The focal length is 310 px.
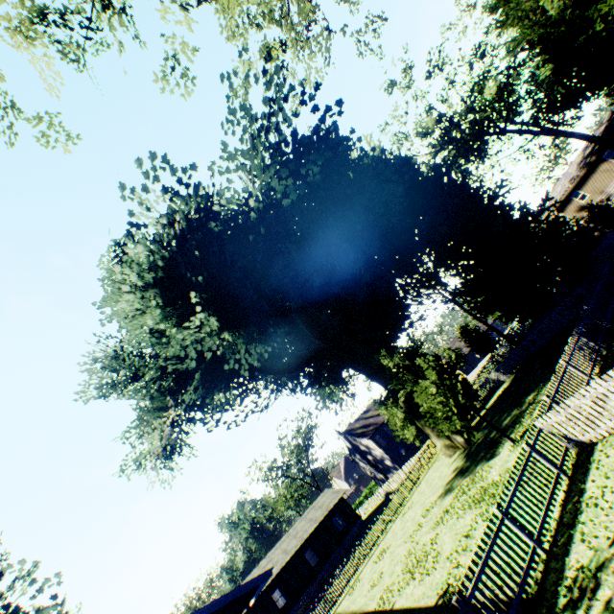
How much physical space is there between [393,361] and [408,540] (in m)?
11.0

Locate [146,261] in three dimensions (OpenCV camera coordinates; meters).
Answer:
(-9.81, -2.78, 18.73)

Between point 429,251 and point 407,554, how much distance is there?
22528 millimetres

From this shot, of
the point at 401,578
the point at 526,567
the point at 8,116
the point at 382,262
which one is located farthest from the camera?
the point at 382,262

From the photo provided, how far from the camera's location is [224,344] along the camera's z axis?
19656mm

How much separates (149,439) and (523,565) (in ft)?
83.7

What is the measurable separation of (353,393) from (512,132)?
31.7 metres

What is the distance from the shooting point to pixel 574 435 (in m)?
10.1

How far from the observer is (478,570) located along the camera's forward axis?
7059mm

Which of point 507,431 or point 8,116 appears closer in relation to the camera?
point 8,116

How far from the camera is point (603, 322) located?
581 inches

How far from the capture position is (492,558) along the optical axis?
7.30 meters

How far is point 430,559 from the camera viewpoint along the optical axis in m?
13.5

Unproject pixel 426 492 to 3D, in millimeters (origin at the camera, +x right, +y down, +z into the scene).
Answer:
(9094, 14135, 23375)

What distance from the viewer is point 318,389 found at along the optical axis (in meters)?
34.8

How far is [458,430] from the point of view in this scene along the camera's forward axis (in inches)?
941

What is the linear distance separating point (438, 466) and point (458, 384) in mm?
16119

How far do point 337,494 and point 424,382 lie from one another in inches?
1316

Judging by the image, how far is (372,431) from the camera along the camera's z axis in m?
53.4

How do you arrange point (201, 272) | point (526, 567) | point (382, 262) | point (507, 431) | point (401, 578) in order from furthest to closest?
point (382, 262)
point (201, 272)
point (507, 431)
point (401, 578)
point (526, 567)

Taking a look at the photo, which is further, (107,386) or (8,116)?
(107,386)

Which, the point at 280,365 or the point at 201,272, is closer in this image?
the point at 201,272

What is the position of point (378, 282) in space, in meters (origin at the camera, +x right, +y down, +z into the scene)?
(6.45, -2.21, 27.70)
